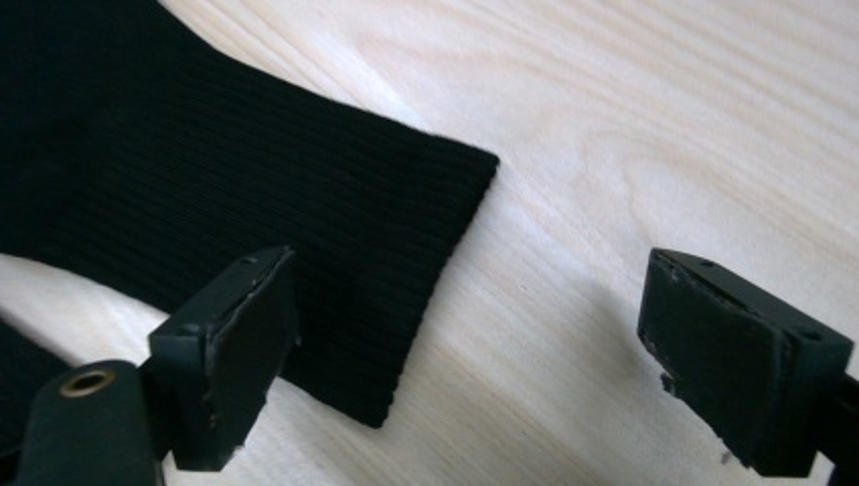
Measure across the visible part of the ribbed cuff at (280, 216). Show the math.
Actual size: about 11.0 cm
Edge pixels: (85, 120), (432, 291)
Apparent size = sqrt((432 - 85)^2 + (291 - 120)^2) = 387 px
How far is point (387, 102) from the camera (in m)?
0.13
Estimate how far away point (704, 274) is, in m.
0.08
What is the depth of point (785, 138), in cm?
12.2
